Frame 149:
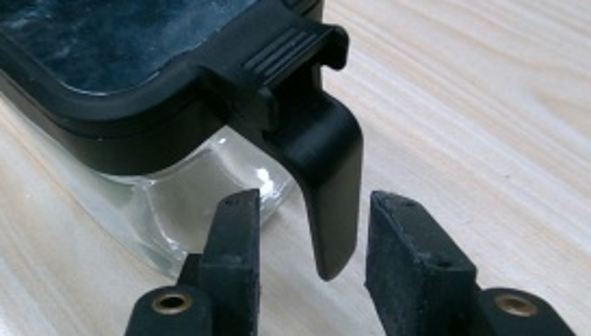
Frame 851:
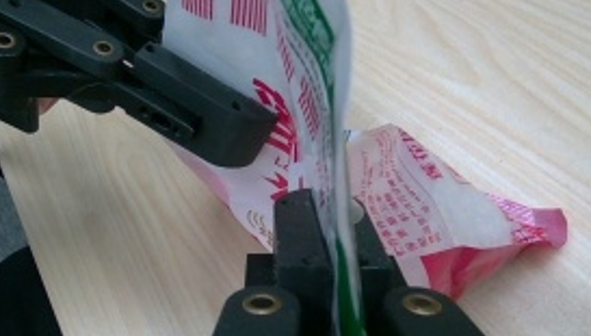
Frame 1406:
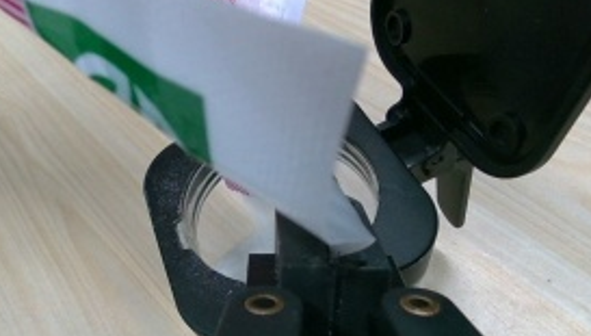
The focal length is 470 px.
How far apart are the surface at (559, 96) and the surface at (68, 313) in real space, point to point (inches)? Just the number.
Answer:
8.3
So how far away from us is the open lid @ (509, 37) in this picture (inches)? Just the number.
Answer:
4.2
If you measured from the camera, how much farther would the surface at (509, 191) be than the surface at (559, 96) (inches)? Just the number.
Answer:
5.0
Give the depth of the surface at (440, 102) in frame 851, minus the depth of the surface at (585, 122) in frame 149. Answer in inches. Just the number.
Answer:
1.8
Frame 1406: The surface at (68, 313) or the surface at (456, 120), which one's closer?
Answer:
surface at (456, 120)
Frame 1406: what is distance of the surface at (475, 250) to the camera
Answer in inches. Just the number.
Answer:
8.1
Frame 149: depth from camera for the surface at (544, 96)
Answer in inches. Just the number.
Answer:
8.2
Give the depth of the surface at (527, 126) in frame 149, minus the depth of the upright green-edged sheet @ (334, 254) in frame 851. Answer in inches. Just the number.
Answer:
4.8
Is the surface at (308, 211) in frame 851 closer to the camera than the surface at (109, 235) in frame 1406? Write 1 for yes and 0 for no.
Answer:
1
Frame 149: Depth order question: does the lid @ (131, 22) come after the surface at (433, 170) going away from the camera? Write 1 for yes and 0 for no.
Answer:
0
